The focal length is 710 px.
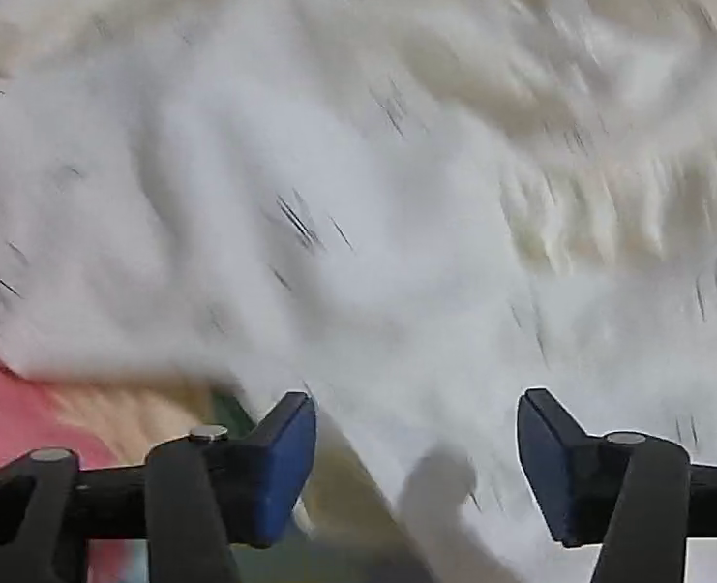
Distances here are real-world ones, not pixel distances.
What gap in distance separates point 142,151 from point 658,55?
268mm

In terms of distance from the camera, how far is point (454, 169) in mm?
318

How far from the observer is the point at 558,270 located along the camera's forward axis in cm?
28.6

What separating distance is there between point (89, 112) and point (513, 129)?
0.220 m

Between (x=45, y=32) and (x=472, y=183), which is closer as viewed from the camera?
(x=472, y=183)

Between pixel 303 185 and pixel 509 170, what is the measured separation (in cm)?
9.2

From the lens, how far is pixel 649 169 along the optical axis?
0.987 ft

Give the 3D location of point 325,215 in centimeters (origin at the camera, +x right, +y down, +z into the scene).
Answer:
(-1.4, -3.2, 31.1)

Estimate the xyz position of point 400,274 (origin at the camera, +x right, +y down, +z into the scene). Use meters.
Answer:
(0.017, -0.007, 0.289)

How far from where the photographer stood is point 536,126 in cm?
32.7

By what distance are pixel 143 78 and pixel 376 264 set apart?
6.97 inches

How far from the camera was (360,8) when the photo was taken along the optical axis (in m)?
0.373

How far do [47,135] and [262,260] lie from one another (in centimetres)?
15.5

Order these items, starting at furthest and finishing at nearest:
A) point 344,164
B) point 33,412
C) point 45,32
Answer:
point 45,32
point 344,164
point 33,412

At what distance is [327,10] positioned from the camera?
0.374 m

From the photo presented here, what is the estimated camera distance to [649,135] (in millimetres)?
312

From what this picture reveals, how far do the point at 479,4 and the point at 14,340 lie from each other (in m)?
0.289

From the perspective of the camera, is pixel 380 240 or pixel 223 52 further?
pixel 223 52

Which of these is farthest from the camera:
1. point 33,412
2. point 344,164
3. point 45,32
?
point 45,32

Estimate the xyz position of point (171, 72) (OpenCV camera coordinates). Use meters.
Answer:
(-0.101, -0.115, 0.366)

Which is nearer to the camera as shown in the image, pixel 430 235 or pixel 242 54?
pixel 430 235

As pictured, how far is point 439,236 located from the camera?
0.300 meters

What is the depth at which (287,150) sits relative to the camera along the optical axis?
13.05 inches
